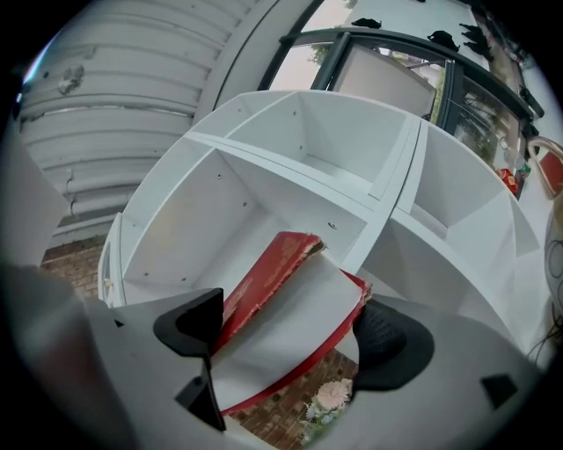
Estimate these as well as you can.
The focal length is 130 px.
Question: Say the depth of point column 281, row 221. Measure in cm.
Answer: ~42.6 cm

Question: Give an estimate of the distance between point column 208, row 231 and point column 216, row 179. Measure in cm.
Answer: ~15.6 cm

Question: Can you tell how far point column 208, row 231 is from the camera? Measure in cm.
Answer: ~36.0 cm

Question: Depth check: which is nearer the camera, point column 272, row 221 or point column 265, row 188?
Answer: point column 265, row 188

Question: Point column 216, row 179 is how far from the camera? Measure in cm.
Answer: ~29.9 cm

